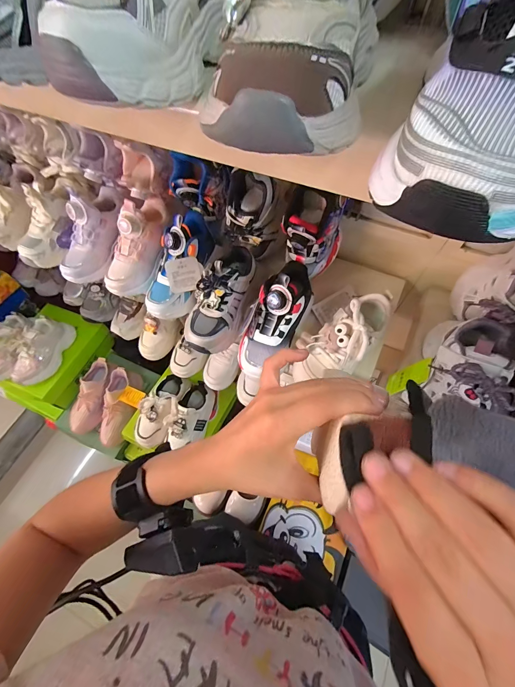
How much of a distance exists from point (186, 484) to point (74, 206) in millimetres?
484

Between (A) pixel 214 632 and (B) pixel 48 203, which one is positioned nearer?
(A) pixel 214 632

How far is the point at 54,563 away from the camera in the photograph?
0.228 metres

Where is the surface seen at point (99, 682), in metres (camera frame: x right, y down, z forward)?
(-0.082, 0.177, 0.152)

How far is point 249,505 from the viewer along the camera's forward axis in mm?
690

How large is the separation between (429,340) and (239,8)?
43.7cm

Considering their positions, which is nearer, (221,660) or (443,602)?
(443,602)

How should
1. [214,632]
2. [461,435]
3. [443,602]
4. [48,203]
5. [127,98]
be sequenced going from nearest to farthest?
[443,602], [461,435], [127,98], [214,632], [48,203]

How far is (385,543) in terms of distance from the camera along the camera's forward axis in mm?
128

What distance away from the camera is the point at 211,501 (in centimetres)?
68.9

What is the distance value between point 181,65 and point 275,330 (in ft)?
0.970

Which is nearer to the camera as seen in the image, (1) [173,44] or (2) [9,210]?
(1) [173,44]

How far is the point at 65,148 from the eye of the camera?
1.675 feet

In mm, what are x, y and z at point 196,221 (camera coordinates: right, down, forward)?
(-102, -204, 491)

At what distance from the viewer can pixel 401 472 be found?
0.142 m

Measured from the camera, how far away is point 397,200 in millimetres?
131

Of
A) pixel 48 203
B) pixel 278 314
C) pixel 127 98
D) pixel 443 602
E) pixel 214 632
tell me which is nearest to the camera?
pixel 443 602

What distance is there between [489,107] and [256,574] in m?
0.442

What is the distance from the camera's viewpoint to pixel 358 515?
139 mm

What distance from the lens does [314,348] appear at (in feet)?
1.406

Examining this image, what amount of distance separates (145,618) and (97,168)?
0.591 meters

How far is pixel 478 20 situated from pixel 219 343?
39.3cm

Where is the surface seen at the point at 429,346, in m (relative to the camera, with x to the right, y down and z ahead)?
(0.259, 0.004, 0.439)
